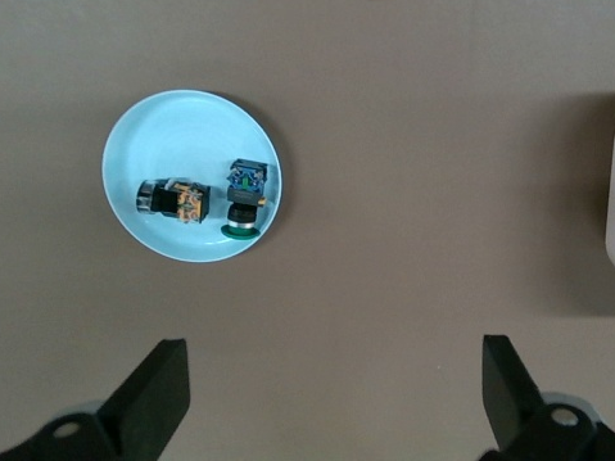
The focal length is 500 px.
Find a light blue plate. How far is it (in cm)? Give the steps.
Pixel: (181, 134)
Endpoints: (103, 175), (280, 175)
Apparent size = 280 − 103 = 177 px
Physical size ≈ 18.5 cm
Distance from the camera = focal length × physical size ÷ apparent size = 500 × 18.5 ÷ 177 = 52.3 cm
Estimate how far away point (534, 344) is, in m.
0.578
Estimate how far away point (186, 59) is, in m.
0.507
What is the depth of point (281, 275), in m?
0.560
